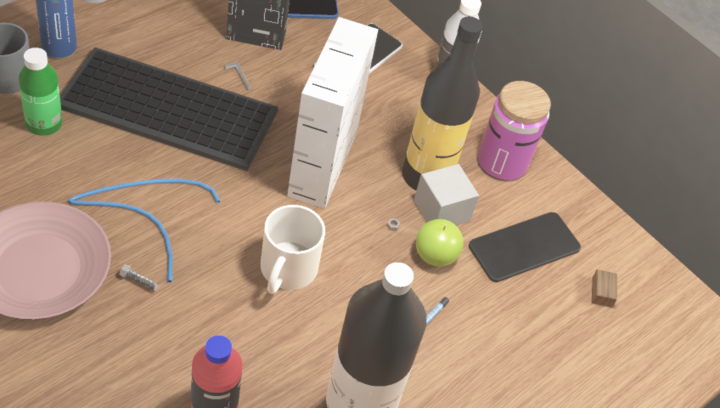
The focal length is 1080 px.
<question>Please report the distance between the lens and the block at column 447, row 195. (in m) A rough figure will do.</question>
<answer>It's 1.5 meters away.</answer>
<question>How much distance lies between the box at column 330, row 111 and the plate at column 49, row 259, point to point? (in m) A rough figure will do.</question>
<answer>~0.4 meters</answer>
<question>Estimate how far the surface at column 549, row 26 lies from the block at column 447, row 195 in the physical scene. (in m) A rough figure will do.</question>
<answer>Best guess: 0.5 meters.</answer>
<question>Can you tell me which is farther away, the phone at column 524, row 246 or the surface at column 549, row 26?</question>
<answer>The surface at column 549, row 26, I'd say.</answer>
<question>Between the surface at column 94, row 126 and the phone at column 524, row 246, what's the distance? (in m) A rough figure will do.</question>
<answer>approx 0.6 meters</answer>
<question>Tell me if the plate at column 49, row 259 is nearer to the camera than 2 meters.</question>
<answer>yes</answer>
<question>The surface at column 398, row 286 or the surface at column 294, row 154, which one's closer?</question>
<answer>It looks like the surface at column 398, row 286 is nearer.</answer>
